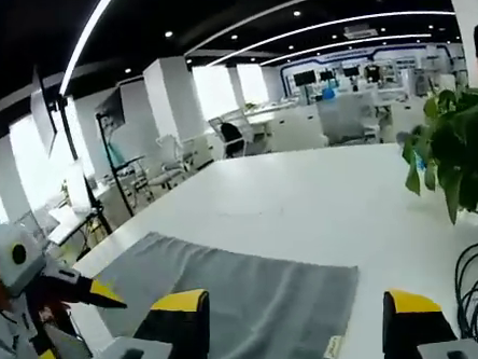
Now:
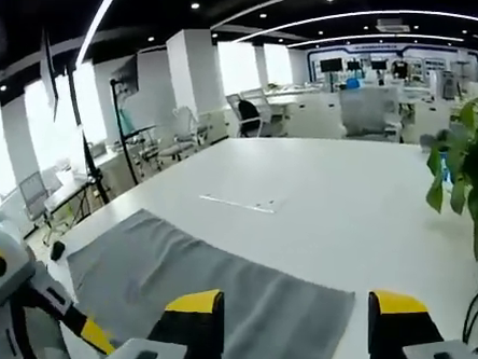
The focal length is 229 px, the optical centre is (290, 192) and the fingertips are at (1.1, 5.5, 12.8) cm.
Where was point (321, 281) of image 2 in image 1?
[326, 263]
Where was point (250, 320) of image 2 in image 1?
[274, 302]
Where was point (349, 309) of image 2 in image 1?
[355, 280]
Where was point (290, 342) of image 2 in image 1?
[311, 312]
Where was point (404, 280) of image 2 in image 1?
[395, 253]
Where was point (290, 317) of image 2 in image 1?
[307, 294]
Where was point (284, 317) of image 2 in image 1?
[302, 295]
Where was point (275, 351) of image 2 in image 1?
[300, 322]
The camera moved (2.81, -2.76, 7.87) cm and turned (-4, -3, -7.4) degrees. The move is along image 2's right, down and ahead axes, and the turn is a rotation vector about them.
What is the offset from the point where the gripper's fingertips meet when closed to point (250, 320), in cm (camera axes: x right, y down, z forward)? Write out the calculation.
In image 1: (274, 302)
Lens distortion: too large to triangulate
Depth by eye ≈ 29.2 cm
Right of the camera ≈ -5.8 cm
Down from the camera ≈ 18.7 cm
Offset = (right, down, depth) − fingertips = (-5.8, 18.7, 29.2) − (1.1, 5.5, 12.8) = (-6.9, 13.2, 16.4) cm
Would the fingertips close on that exact spot? no
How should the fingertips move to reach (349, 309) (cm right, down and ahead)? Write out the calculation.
In image 1: (355, 280)
Lens distortion: too large to triangulate
Depth by eye ≈ 29.0 cm
Right of the camera ≈ 8.5 cm
Down from the camera ≈ 16.8 cm
Offset = (right, down, depth) − fingertips = (8.5, 16.8, 29.0) − (1.1, 5.5, 12.8) = (7.4, 11.3, 16.2) cm
Would the fingertips close on that exact spot? no
